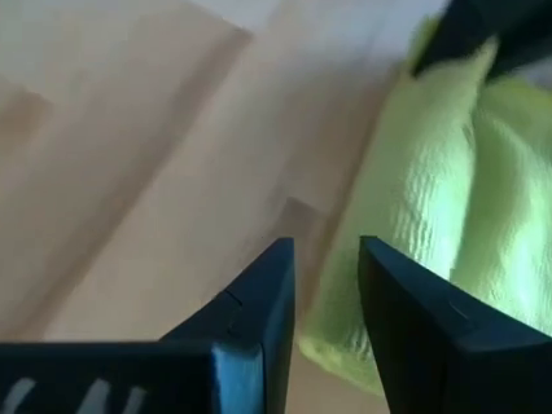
Is the lime-green towel at pixel 526,198 left or right of the robot hand? Confirmed: right.
Teleop check — nudging the hand 8 cm forward, would it still be short of the lime-green towel at pixel 526,198? (yes/no) No
